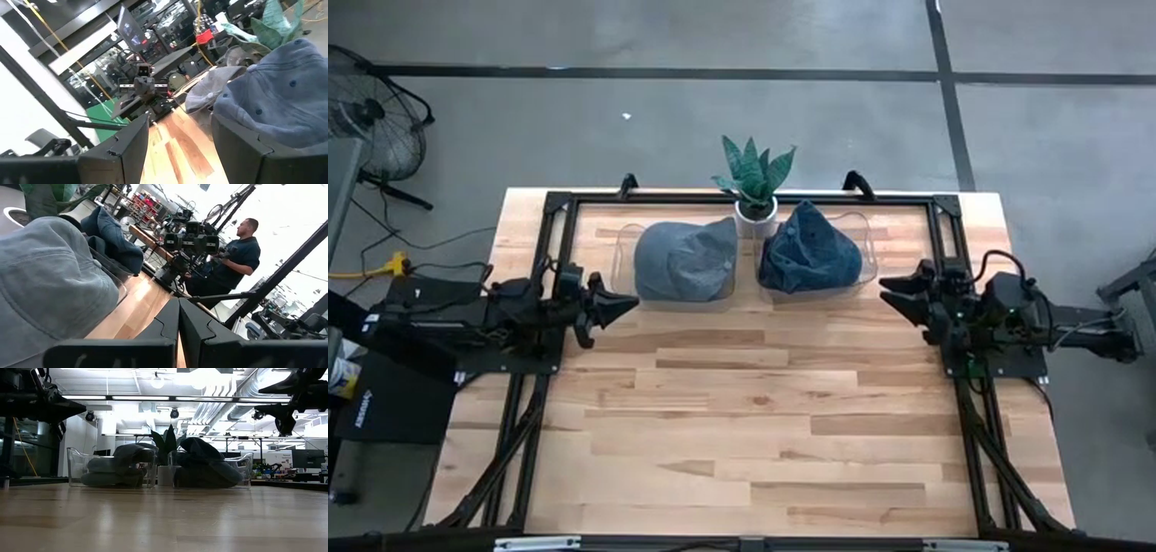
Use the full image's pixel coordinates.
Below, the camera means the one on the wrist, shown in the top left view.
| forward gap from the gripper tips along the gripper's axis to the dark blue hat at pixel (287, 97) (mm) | 127 |
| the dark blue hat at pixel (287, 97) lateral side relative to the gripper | right |
